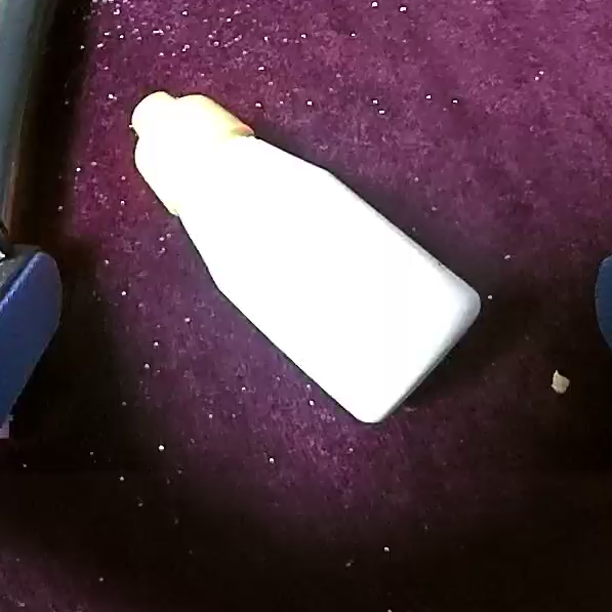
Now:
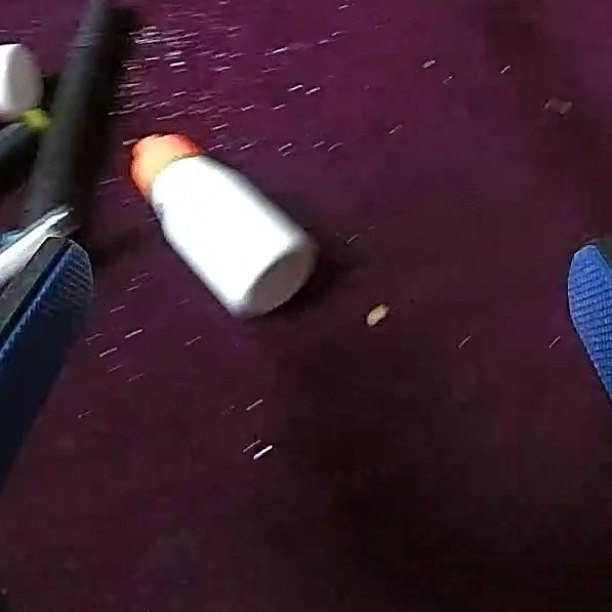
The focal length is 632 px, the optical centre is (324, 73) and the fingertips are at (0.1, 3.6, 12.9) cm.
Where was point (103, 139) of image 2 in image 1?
[70, 91]
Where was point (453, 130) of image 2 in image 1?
out of view
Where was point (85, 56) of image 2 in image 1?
out of view
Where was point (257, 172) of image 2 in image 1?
[336, 150]
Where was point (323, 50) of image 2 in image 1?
out of view
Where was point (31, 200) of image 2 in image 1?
out of view
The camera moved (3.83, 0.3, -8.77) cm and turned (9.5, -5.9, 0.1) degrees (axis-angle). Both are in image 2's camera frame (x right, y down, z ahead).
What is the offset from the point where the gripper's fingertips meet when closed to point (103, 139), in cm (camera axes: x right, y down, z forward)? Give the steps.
Same point in image 1: (70, 91)
Lens distortion: significant, but it mostly cancels in the depth
With the camera's turn undone = (70, 91) rotated by (-9.5, 5.9, -0.1) degrees = (139, 195)
Shift in y = 195 - 139 = 56 px
Pixels from centre = 195 - 73 = 122 px
Depth = (focal length * move down - pixels from centre * move ahead) / shift = (632 * 0.3 - 122 * (-8.77)) / 56 = (189.6 - (-1069.94)) / 56 = 1259.54 / 56 = 22.5 cm
Right of the camera ≈ -8.3 cm
Down from the camera ≈ 2.5 cm
From the fingertips = (right, down, depth) - fingertips = (-8.3, 2.5, 22.5) - (0.1, 3.6, 12.9) = (-8.4, -1.1, 9.6) cm
Is that point where the fingertips would close? no
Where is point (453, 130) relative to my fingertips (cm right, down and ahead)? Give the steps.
Same point in image 1: out of view, so can't triangulate
Depth ≈ 21.5 cm
Right of the camera = (x - centre x) * depth / focal length = (453 - 324) * 21.5 / 632 = 4.4 cm
Down from the camera = (y - centre y) * depth / focal length = (130 - 73) * 21.5 / 632 = 1.9 cm
From the fingertips = (right, down, depth) - fingertips = (4.4, 1.9, 21.5) - (0.1, 3.6, 12.9) = (4.3, -1.7, 8.6) cm
Is that point where the fingertips would close? no
